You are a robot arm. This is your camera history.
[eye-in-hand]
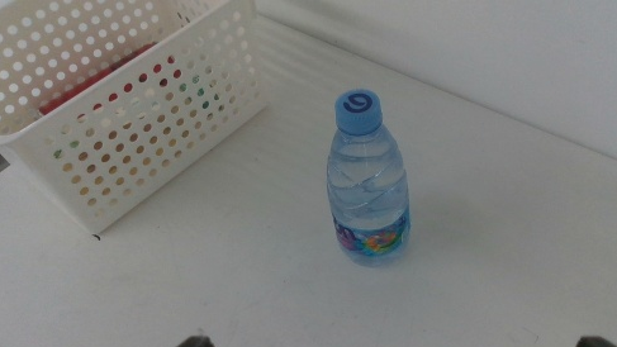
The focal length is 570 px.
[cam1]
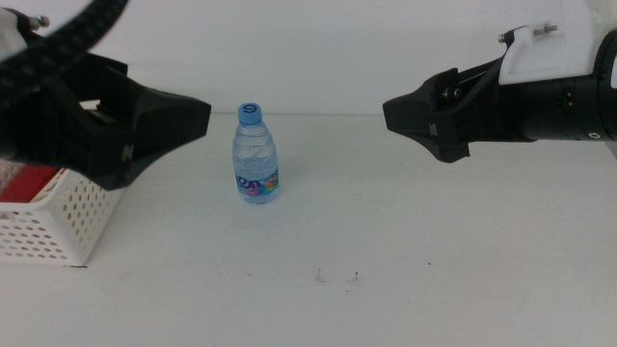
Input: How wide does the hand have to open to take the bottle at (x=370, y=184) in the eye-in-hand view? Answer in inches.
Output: 2.3 in
